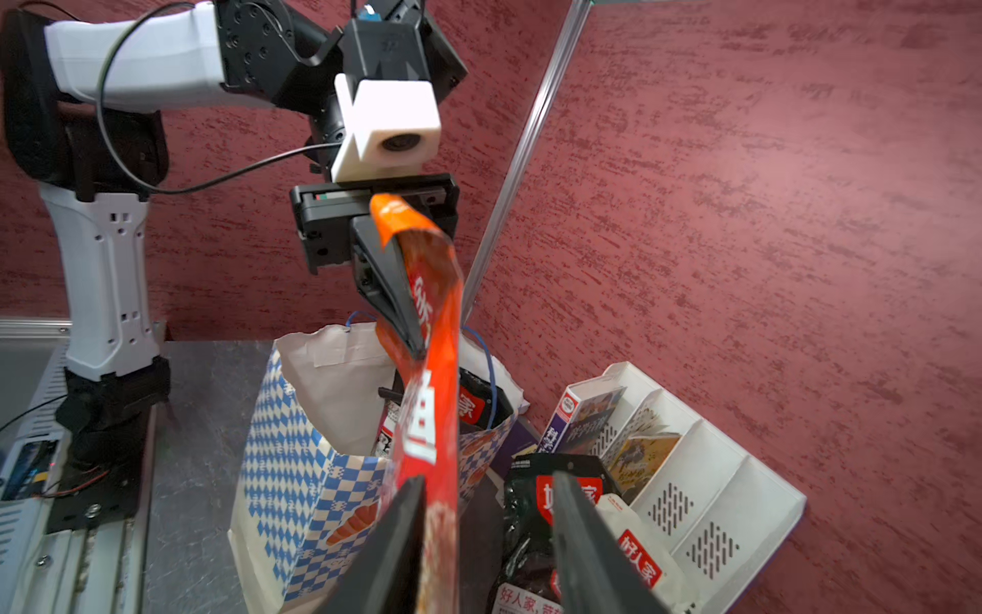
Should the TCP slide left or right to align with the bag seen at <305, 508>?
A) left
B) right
A)
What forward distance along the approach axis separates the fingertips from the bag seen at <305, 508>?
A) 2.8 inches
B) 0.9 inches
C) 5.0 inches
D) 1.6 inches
C)
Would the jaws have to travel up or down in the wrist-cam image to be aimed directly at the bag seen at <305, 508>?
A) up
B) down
B)
